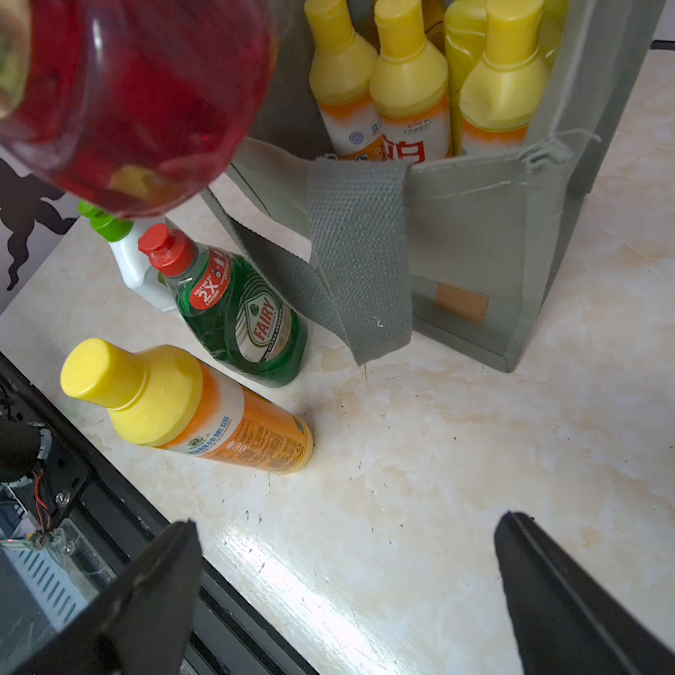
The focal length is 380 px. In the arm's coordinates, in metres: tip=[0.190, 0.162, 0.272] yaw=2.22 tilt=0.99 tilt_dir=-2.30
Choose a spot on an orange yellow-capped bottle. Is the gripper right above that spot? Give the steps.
Orange yellow-capped bottle: at (177, 406)
Going straight down, the gripper lands at: (438, 546)
Error right in the picture ≈ -0.114 m
Error up in the picture ≈ 0.059 m
Picture right, in the arm's axes = (cos(yaw), sin(yaw)) = (cos(2.22), sin(2.22)) = (-0.605, 0.797)
Picture up, in the arm's axes = (-sin(yaw), cos(yaw)) = (-0.797, -0.605)
Move = error right × picture right + error up × picture up = -0.114 × (-0.605, 0.797) + 0.059 × (-0.797, -0.605) = (0.022, -0.127) m
New position = tip + move = (0.190, 0.162) + (0.022, -0.127) = (0.212, 0.035) m
Distance to move = √(0.022² + (-0.127)²) = 0.129 m
Lined up (within 0.02 m)? 0.129 ≥ 0.02, so no
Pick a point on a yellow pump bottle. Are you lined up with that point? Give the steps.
Yellow pump bottle: at (409, 92)
Going straight down, the gripper lands at: (438, 546)
Error right in the picture ≈ 0.023 m (measured in the arm's xy plane; from this camera angle, the point appears left of the landing spot)
Error up in the picture ≈ 0.241 m
Picture right, in the arm's axes = (cos(yaw), sin(yaw)) = (cos(2.22), sin(2.22)) = (-0.605, 0.797)
Picture up, in the arm's axes = (-sin(yaw), cos(yaw)) = (-0.797, -0.605)
Move = error right × picture right + error up × picture up = 0.023 × (-0.605, 0.797) + 0.241 × (-0.797, -0.605) = (-0.206, -0.127) m
New position = tip + move = (0.190, 0.162) + (-0.206, -0.127) = (-0.016, 0.035) m
Distance to move = √((-0.206)² + (-0.127)²) = 0.242 m
Lined up (within 0.02 m)? 0.242 ≥ 0.02, so no
